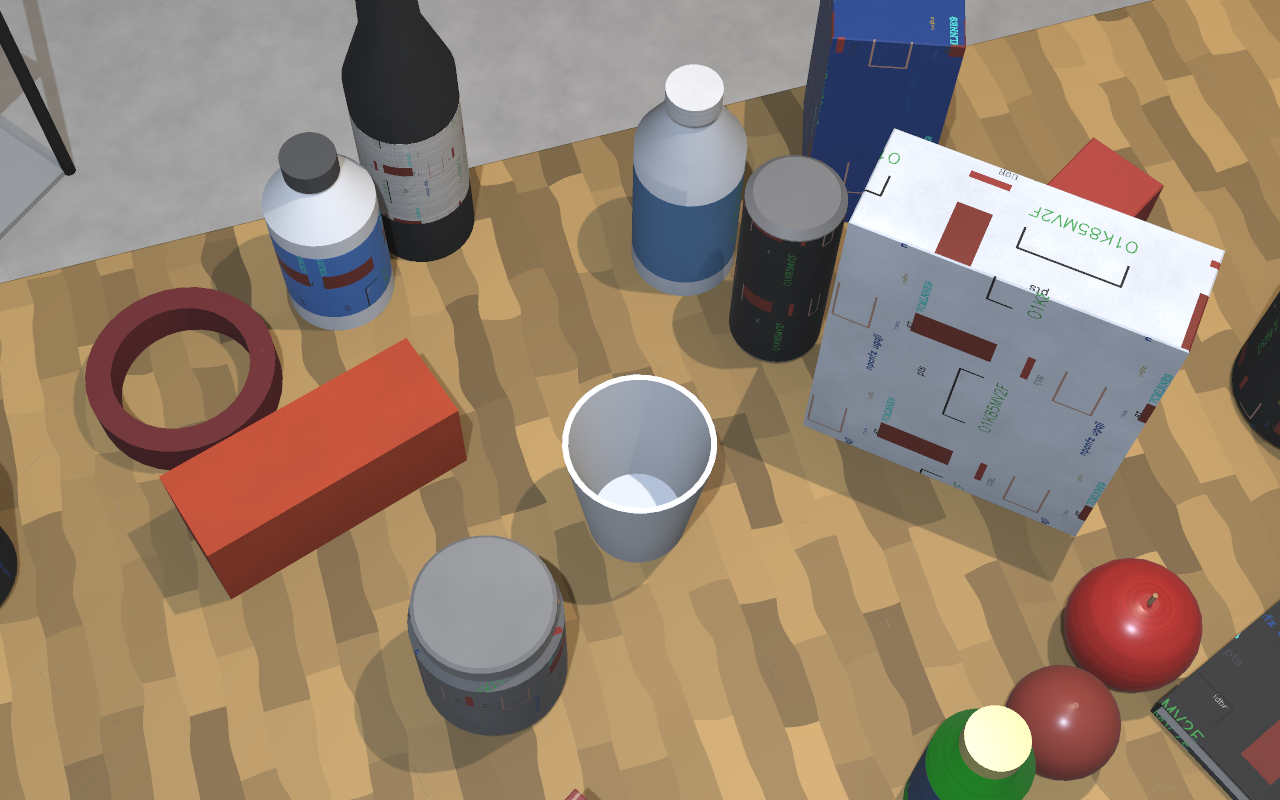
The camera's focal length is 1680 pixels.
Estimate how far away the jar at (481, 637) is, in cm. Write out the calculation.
True span: about 7.3 cm
Edges: (416, 657), (564, 612)
Apparent span = sqrt((564 - 416)^2 + (657 - 612)^2) = 155 px
Distance from the camera = focal length * true span / apparent span = 1680 * 7.3 / 155 = 79.1 cm
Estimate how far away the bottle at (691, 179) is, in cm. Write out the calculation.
True span: about 5.9 cm
Edges: (633, 177), (742, 182)
Apparent span = sqrt((742 - 633)^2 + (182 - 177)^2) = 109 px
Distance from the camera = focal length * true span / apparent span = 1680 * 5.9 / 109 = 90.9 cm
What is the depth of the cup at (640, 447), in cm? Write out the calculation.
True span: about 9.5 cm
Edges: (616, 378), (675, 544)
Apparent span = sqrt((675 - 616)^2 + (544 - 378)^2) = 176 px
Distance from the camera = focal length * true span / apparent span = 1680 * 9.5 / 176 = 90.7 cm
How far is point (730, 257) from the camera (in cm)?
97.4
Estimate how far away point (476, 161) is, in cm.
211.9
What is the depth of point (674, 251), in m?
0.941
